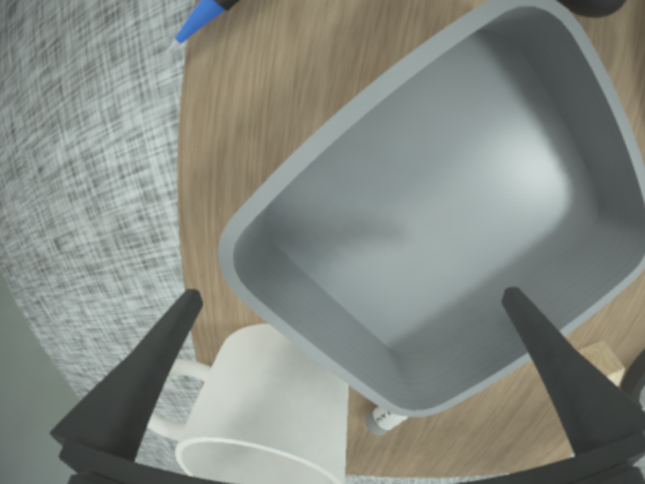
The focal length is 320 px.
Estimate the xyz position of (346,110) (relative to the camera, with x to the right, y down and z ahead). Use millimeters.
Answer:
(6, -37, 86)

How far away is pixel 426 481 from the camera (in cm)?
24.6

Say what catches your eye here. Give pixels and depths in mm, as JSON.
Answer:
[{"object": "tray", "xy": [450, 210], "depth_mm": 135}, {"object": "mug", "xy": [263, 414], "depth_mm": 120}]

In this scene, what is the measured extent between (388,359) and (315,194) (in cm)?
9.3

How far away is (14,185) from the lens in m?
0.161

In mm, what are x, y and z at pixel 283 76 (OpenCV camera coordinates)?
(-18, -69, 123)

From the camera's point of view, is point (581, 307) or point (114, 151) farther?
point (114, 151)

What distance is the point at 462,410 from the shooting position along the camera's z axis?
0.193m

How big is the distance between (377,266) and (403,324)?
0.038 m

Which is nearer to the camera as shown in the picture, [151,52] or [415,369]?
[151,52]

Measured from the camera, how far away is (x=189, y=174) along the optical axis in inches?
5.72

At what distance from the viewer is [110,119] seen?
0.138 meters

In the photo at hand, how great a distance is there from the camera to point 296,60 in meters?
0.120

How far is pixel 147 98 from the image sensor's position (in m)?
0.132

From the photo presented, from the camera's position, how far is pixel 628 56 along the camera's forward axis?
0.089 meters

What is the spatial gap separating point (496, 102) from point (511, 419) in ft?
0.754

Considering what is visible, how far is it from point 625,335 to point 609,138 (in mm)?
172
